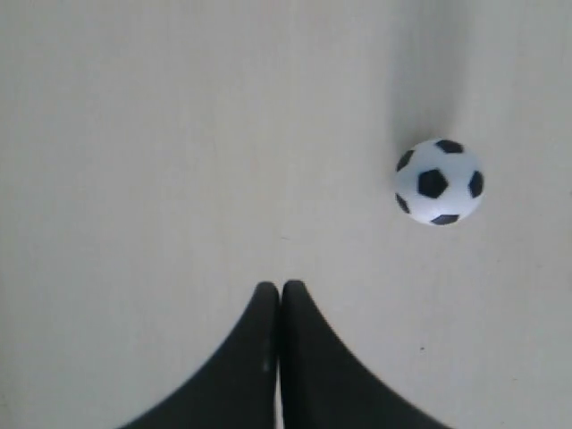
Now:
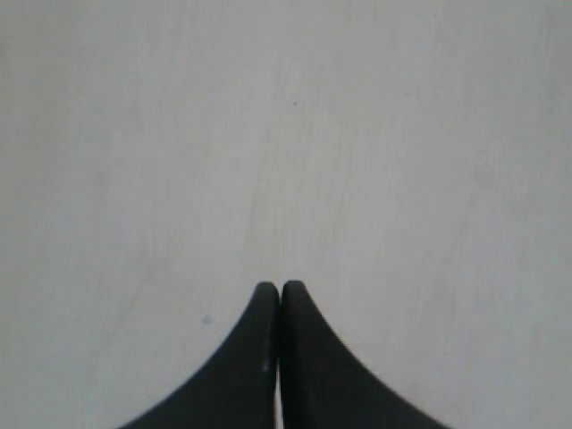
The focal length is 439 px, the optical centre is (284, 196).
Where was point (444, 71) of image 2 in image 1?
out of view
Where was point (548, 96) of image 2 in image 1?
out of view
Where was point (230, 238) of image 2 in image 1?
[495, 97]
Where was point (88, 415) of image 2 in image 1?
[391, 272]
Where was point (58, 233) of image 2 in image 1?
[345, 121]
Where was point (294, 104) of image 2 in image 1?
out of view
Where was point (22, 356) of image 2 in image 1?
[334, 231]
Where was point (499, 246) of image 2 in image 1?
out of view
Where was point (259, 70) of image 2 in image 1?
out of view
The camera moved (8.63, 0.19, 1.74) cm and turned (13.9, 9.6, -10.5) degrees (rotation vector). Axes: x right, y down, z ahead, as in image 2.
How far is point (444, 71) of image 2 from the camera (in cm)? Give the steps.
In image 1: out of view, so can't triangulate
Estimated depth ≈ 22.7 cm
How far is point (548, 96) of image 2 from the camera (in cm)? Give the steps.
In image 1: out of view, so can't triangulate
Estimated depth ≈ 24.8 cm
